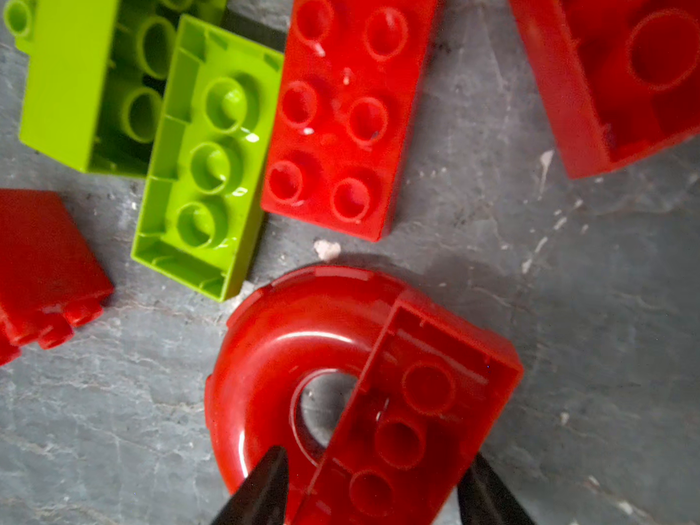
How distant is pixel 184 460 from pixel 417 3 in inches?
6.07

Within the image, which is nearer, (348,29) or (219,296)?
(348,29)

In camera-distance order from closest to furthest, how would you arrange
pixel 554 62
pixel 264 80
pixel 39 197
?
pixel 554 62
pixel 264 80
pixel 39 197

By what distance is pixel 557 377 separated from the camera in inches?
3.57

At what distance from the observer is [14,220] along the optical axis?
0.359 feet

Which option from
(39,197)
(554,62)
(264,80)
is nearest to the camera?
(554,62)

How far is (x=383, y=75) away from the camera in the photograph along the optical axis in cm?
7.6

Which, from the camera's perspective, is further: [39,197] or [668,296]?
[39,197]

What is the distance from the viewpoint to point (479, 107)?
87 millimetres

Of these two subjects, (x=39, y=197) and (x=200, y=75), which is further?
(x=39, y=197)

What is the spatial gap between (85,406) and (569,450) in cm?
17.3

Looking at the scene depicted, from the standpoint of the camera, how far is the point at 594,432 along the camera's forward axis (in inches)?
3.55

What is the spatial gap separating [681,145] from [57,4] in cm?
14.7

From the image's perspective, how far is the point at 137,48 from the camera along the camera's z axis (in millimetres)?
85

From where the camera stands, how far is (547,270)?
88mm

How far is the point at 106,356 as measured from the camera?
13.0 centimetres

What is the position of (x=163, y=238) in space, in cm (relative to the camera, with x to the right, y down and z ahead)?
(-5.7, -0.7, 10.9)

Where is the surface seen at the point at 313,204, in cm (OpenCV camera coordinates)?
(-0.9, -1.3, 8.3)

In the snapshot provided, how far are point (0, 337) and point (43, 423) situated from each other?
6.2 centimetres

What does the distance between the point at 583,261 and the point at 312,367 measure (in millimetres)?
79

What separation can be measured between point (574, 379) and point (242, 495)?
0.091m

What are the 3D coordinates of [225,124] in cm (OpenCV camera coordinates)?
(-3.4, -3.6, 9.6)

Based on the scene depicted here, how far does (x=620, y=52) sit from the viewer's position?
6.3cm
